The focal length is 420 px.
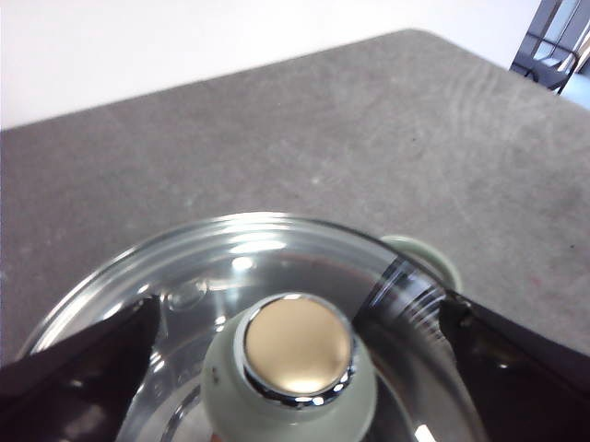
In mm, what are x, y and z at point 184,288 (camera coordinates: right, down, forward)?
(-69, 40, 248)

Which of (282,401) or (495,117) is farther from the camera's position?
(495,117)

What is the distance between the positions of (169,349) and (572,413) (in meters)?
0.219

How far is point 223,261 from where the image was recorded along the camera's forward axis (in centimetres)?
25.9

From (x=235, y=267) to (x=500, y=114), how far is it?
1.946ft

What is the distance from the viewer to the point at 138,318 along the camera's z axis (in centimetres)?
11.3

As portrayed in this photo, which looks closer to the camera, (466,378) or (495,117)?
(466,378)

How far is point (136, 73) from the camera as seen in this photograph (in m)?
0.588

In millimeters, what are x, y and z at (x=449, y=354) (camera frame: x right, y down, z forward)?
(83, 75, 237)

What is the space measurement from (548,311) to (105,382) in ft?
1.424

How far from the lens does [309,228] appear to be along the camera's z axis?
271 mm

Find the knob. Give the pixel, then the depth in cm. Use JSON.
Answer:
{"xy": [297, 354], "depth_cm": 14.9}

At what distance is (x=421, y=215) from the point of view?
494 mm

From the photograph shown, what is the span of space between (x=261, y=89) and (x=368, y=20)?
1.022 feet

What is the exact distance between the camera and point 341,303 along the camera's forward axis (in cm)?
26.7

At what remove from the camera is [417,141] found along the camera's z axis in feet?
1.980

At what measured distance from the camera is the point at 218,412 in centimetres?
15.7

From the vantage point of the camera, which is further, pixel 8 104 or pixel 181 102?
pixel 181 102
